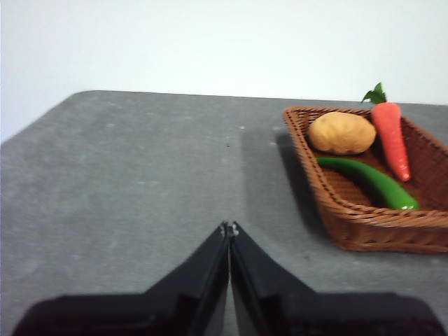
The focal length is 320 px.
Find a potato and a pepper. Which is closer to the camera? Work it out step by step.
Potato: at (341, 132), depth ≈ 44.9 cm
Pepper: at (369, 182), depth ≈ 37.0 cm
Comparison: 37.0 < 44.9
Closer: pepper
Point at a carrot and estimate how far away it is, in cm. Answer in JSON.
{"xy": [391, 138], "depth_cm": 44.8}
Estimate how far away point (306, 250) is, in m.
0.32
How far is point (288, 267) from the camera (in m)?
0.29
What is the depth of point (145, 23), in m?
0.67
